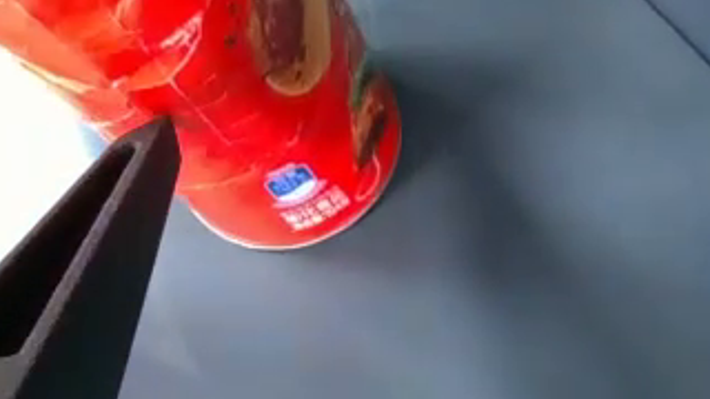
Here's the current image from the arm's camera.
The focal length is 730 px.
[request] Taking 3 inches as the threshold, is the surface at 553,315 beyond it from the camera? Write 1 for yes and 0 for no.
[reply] 1
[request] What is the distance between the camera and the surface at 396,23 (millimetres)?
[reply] About 230 millimetres.
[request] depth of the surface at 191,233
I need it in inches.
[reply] 8.5 inches, roughly.
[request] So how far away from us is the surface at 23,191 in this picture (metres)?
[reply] Somewhere near 0.231 metres.
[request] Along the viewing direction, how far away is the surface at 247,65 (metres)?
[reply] It's 0.130 metres away.
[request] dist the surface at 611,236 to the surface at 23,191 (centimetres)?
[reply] 17.7 centimetres or so.
